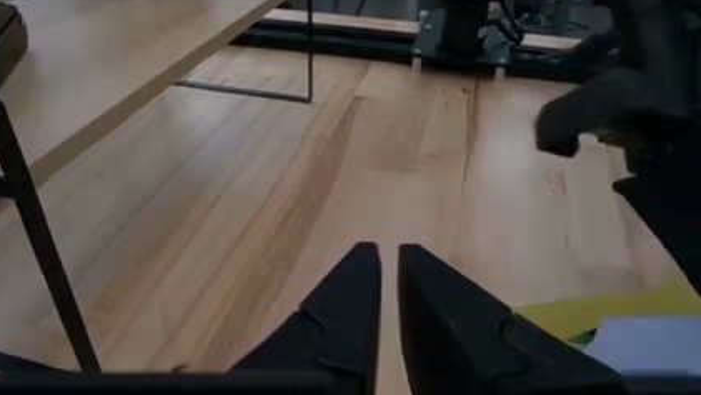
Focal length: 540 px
Prompt: Need the closer of the spot at pixel (465, 344) and the spot at pixel (145, 230) to the camera.
Response: The nearer one is the spot at pixel (465, 344).

Prompt: Quick one: depth of the spot at pixel (495, 250)?
Response: Around 43 centimetres.

Prompt: Which is more close to camera, the spot at pixel (318, 309) or the spot at pixel (543, 195)?
Response: The spot at pixel (318, 309) is nearer the lens.

Prompt: Less than 29 centimetres between the lens and the spot at pixel (487, 7)?
Response: No

Prompt: depth from camera for the spot at pixel (217, 95)
Response: I'd estimate 65 centimetres.

Prompt: Say how far the spot at pixel (318, 309) is from the spot at pixel (145, 230).
Response: 40 centimetres

Prompt: How far would I have to move to get from the spot at pixel (465, 344) to the spot at pixel (495, 250) in a straight line?
Response: Around 38 centimetres, point to point.

